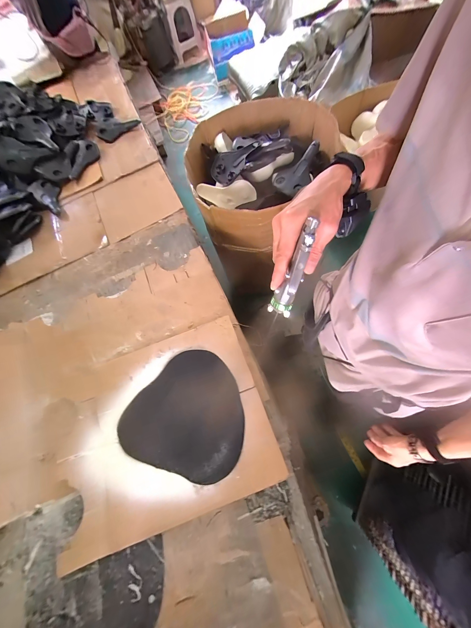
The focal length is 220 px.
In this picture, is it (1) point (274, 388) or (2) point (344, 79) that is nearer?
(1) point (274, 388)

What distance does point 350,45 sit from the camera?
1.595 metres

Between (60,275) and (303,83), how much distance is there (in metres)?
2.099

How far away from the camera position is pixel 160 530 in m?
0.573

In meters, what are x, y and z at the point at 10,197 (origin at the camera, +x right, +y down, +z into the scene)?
(-1.063, -0.548, 1.060)

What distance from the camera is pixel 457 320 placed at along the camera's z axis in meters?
0.242

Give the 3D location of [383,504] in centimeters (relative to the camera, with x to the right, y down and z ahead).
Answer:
(58.1, 74.6, 88.0)

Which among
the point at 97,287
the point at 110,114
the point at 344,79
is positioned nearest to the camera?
the point at 97,287

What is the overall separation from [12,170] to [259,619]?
74.36 inches

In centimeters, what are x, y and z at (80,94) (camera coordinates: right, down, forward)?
(-112.0, -158.8, 162.4)

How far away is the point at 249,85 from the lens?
6.581ft

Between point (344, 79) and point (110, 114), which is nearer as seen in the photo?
point (110, 114)

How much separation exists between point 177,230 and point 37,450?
889 mm

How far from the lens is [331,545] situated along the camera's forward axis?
112.1 cm

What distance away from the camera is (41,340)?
802 millimetres

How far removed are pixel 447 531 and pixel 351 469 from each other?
2.091ft

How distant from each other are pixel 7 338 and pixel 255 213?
39.09 inches

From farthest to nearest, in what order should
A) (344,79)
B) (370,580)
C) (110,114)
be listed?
(344,79)
(110,114)
(370,580)

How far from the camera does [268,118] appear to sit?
1088 millimetres

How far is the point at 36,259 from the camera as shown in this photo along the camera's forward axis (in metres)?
1.040

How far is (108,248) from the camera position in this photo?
3.213ft

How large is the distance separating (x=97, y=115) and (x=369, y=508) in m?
2.485

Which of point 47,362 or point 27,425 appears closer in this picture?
point 27,425
